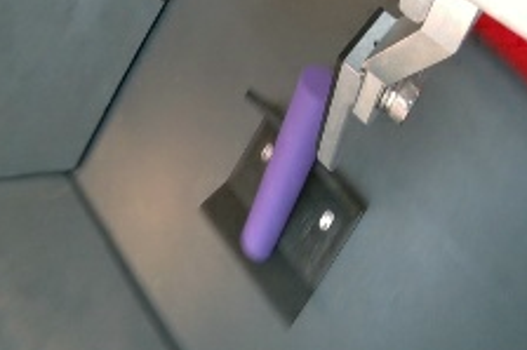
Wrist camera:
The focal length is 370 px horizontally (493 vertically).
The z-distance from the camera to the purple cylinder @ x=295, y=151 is 27.4 centimeters.
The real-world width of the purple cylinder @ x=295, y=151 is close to 2.8 centimeters.
